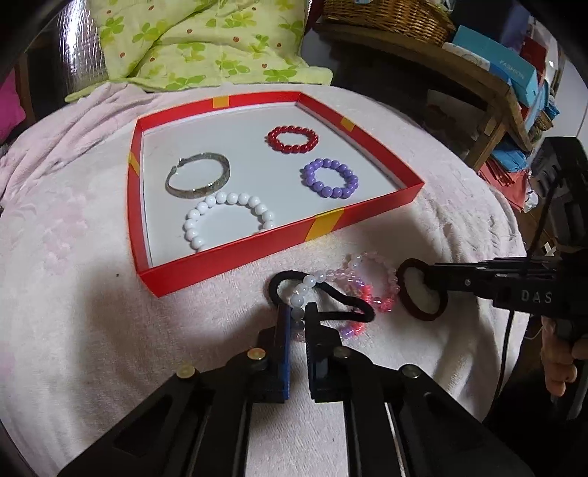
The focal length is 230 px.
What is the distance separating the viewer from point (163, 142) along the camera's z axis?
22.3cm

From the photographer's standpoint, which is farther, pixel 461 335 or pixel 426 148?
pixel 426 148

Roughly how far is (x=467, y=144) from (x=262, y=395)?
93.7 cm

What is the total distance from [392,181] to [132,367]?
0.989 feet

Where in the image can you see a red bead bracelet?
(292, 138)

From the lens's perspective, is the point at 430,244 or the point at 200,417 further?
the point at 430,244

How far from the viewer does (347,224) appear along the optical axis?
7.17 inches

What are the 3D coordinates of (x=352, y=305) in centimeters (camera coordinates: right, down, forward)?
(3.9, 3.5, 14.2)

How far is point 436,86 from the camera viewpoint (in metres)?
0.570

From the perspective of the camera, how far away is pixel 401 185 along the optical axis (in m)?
0.233

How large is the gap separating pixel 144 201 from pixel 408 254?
0.782 feet

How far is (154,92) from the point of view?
1.259 ft

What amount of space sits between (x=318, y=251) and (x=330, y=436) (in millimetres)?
128

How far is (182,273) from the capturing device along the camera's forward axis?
12.2 cm

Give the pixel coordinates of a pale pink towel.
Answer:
(92, 294)

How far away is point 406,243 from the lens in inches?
7.38

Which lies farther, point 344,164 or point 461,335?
point 344,164

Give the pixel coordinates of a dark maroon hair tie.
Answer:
(423,290)

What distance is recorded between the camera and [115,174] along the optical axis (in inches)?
7.55

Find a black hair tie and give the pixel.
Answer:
(323, 294)

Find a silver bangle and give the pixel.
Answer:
[199, 175]

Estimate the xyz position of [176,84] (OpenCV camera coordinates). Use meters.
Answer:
(-0.301, -0.431, 0.400)

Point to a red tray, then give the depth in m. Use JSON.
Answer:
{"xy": [235, 253], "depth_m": 0.134}
